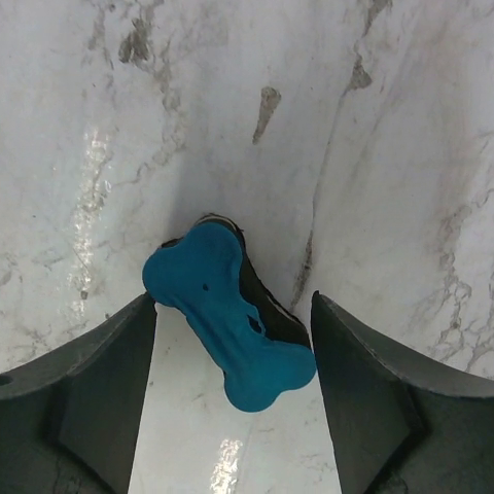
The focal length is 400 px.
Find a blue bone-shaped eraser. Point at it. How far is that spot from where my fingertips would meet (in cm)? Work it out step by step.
Where the fingertips would meet: pixel (232, 304), depth ≈ 14.9 cm
Blue bone-shaped eraser: pixel (227, 314), depth ≈ 13.3 cm
Ahead = object depth - fingertip depth = 13.3 - 14.9 = -1.6 cm
Right of the fingertips ≈ -0.1 cm
Down from the fingertips ≈ 0.1 cm
Total distance = √(ahead² + right² + down²) = √((-1.6)² + (-0.1)² + 0.1²) = 1.6 cm
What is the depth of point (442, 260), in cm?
16.6
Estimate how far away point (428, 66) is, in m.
0.148
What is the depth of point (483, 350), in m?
0.177
